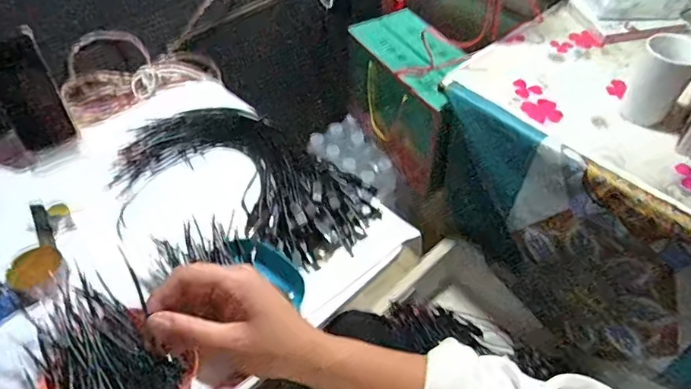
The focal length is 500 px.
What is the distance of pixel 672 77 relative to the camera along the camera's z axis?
2.447 feet

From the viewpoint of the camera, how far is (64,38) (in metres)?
0.782

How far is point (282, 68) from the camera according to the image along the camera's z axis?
42.52 inches

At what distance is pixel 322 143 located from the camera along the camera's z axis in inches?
47.10

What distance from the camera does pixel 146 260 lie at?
627mm

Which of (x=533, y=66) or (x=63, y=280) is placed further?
(x=533, y=66)

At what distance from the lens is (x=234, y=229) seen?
63.6 centimetres

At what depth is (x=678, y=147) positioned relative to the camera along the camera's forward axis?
2.504 feet

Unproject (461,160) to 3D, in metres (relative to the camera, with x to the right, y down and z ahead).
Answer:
(0.220, -0.064, 0.954)

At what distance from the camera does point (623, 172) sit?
728mm

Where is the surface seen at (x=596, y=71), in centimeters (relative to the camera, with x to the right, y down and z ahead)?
(45.2, -22.1, 90.5)

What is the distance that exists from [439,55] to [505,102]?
22.8 cm

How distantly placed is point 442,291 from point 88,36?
0.845 metres

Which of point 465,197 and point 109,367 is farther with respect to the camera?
point 465,197

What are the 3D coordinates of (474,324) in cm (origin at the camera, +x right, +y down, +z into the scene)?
(28.0, 28.2, 109.2)

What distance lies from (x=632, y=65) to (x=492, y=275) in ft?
1.552

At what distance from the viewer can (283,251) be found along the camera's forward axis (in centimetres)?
62.7

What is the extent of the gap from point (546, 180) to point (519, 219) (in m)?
0.112

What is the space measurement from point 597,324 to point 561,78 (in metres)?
0.434

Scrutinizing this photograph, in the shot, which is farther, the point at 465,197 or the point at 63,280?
the point at 465,197

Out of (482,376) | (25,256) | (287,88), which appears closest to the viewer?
(482,376)

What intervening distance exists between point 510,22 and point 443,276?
0.538 meters

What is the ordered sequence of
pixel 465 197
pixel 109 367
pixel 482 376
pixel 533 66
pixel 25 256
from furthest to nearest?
pixel 465 197 → pixel 533 66 → pixel 25 256 → pixel 109 367 → pixel 482 376
